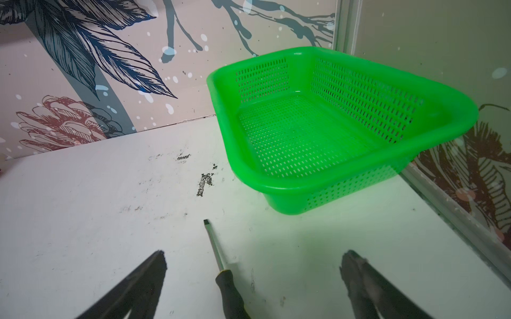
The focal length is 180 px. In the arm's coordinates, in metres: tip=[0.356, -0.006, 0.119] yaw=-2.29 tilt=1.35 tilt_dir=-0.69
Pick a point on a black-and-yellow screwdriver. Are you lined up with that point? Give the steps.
Black-and-yellow screwdriver: at (235, 307)
Going straight down, the gripper lands at: (268, 314)
Offset right in the picture ≈ -0.028 m
Offset up in the picture ≈ 0.001 m
Picture right, in the arm's axes = (cos(yaw), sin(yaw)) = (cos(-2.29), sin(-2.29)) = (-0.659, -0.752)
Picture up, in the arm's axes = (-sin(yaw), cos(yaw)) = (0.752, -0.659)
Move = offset right × picture right + offset up × picture up = -0.028 × (-0.659, -0.752) + 0.001 × (0.752, -0.659) = (0.019, 0.020) m
Target = tip + move = (0.356, -0.006) + (0.019, 0.020) = (0.375, 0.014) m
Distance to move = √(0.019² + 0.020²) = 0.028 m
Lined up (within 0.02 m)? 0.028 ≥ 0.02, so no
